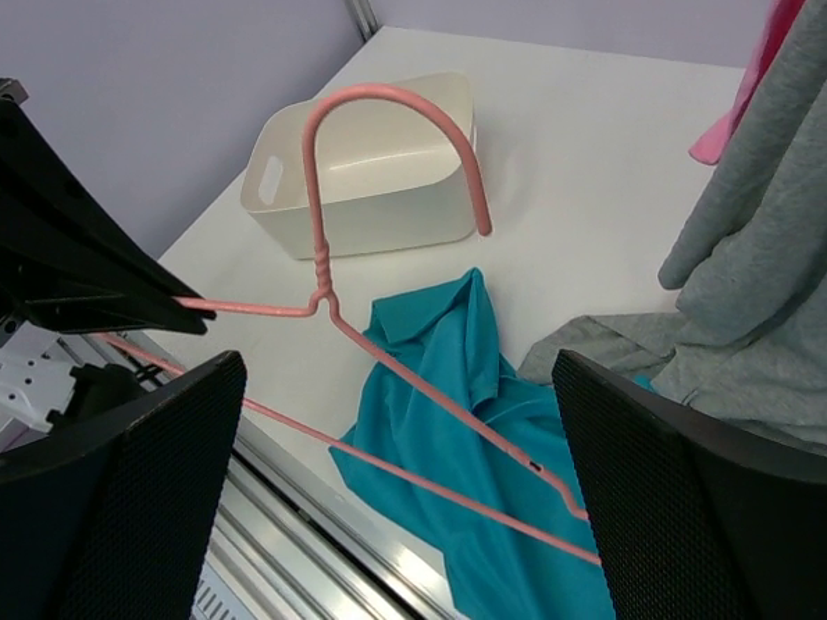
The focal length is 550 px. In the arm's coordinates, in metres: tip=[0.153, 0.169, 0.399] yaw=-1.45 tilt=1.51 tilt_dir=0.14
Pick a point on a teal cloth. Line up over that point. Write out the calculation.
Teal cloth: at (441, 331)
Going straight down, the gripper lands at: (551, 571)
Gap right in the picture ~ -0.075 m
Gap up in the picture ~ 0.231 m
Picture right, in the arm's axes = (cos(yaw), sin(yaw)) = (cos(-1.45), sin(-1.45)) = (0.121, -0.993)
Picture up, in the arm's axes = (-sin(yaw), cos(yaw)) = (0.993, 0.121)
Move = gap right * picture right + gap up * picture up = -0.075 * (0.121, -0.993) + 0.231 * (0.993, 0.121) = (0.220, 0.102) m
New position = tip + move = (0.153, 0.169) + (0.220, 0.102) = (0.373, 0.271) m
Distance to move = sqrt(0.220**2 + 0.102**2) = 0.242 m
Lined up to begin with (within 0.02 m)? 0.242 >= 0.02, so no
